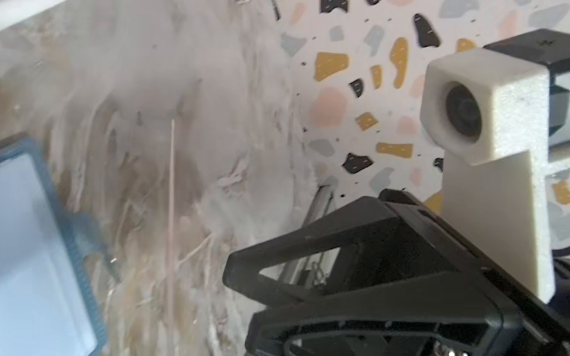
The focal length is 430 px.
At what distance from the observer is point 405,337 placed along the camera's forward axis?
187mm

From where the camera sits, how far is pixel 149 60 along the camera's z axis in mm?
282

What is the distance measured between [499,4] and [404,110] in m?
0.165

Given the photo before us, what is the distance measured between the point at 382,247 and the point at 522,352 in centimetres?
5.9

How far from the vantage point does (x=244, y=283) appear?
194mm

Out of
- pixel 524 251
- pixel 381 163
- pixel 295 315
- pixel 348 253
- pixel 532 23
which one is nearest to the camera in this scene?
pixel 295 315

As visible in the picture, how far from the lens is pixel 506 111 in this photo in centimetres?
16.0

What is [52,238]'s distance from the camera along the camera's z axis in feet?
0.574

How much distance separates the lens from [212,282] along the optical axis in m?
0.330

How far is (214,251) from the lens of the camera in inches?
13.44

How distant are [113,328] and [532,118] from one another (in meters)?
0.199

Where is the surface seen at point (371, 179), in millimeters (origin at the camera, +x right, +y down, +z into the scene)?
(124, 0, 745)

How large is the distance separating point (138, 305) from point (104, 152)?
0.279 ft

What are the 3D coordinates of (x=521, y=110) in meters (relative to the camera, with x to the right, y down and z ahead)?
(0.071, -0.021, 0.161)

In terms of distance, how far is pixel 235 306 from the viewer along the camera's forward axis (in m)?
0.364

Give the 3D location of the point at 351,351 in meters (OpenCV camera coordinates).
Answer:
(0.024, 0.066, 0.198)

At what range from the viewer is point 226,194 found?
0.374 meters

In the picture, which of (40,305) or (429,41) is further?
(429,41)

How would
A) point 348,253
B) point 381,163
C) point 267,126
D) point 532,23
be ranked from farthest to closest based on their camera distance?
point 381,163 → point 532,23 → point 267,126 → point 348,253

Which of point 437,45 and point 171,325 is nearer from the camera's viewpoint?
point 171,325

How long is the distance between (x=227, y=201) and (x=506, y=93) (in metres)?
0.252

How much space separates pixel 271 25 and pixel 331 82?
0.164 m

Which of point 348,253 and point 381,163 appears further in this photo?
point 381,163
